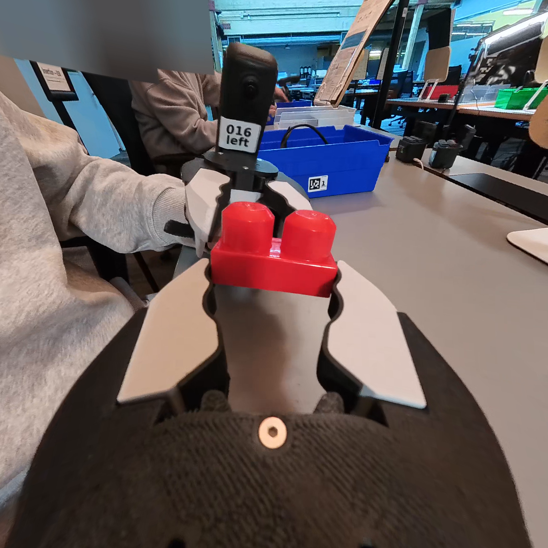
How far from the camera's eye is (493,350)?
206mm

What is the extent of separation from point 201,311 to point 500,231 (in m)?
0.475

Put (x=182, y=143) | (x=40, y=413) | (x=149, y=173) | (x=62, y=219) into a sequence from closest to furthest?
(x=40, y=413) < (x=62, y=219) < (x=182, y=143) < (x=149, y=173)

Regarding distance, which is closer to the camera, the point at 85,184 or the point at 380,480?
the point at 380,480

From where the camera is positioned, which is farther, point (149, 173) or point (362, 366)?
point (149, 173)

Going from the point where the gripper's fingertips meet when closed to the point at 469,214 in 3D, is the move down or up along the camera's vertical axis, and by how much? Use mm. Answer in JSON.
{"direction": "up", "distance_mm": 99}

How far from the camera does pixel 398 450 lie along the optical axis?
0.048 metres

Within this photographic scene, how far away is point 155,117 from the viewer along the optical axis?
2.821 ft

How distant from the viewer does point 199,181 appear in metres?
0.172

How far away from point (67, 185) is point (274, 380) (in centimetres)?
36.2

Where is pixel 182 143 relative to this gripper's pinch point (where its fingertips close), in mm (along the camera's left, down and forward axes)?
(367, -518, 777)

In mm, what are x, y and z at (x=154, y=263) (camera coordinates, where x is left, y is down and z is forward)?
(787, -69, 1515)

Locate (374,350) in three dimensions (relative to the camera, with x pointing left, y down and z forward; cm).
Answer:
(-3.3, 2.5, 7.5)

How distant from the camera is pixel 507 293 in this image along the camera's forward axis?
0.259 meters

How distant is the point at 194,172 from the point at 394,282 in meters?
0.249

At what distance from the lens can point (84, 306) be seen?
0.230 metres

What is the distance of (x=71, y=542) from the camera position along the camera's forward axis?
37 mm

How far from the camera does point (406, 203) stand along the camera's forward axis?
455 mm

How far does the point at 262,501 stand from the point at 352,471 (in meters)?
0.018

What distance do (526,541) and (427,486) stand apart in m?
0.017

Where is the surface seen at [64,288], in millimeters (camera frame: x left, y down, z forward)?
(192, 13, 211)

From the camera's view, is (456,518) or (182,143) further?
(182,143)

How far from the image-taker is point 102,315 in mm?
260

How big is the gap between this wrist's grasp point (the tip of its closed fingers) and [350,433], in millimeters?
105

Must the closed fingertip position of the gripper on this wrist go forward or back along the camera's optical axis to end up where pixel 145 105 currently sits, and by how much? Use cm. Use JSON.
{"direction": "forward", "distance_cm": 67.8}

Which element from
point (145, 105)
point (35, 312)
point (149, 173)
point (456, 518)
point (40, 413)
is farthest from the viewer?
point (149, 173)

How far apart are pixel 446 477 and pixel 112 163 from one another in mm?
446
